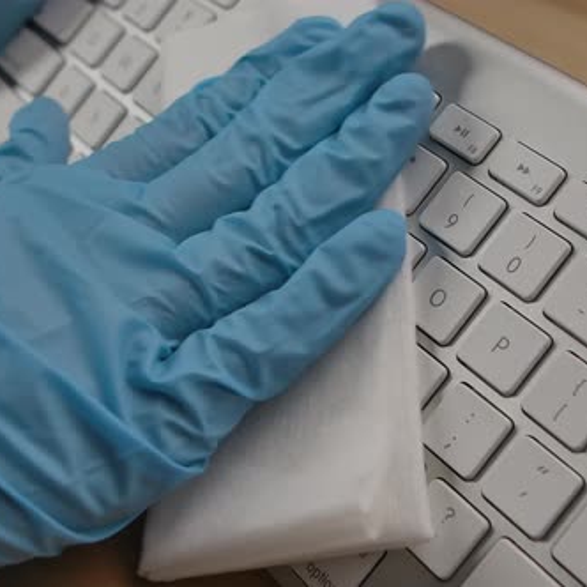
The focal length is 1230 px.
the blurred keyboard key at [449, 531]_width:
0.6 inches
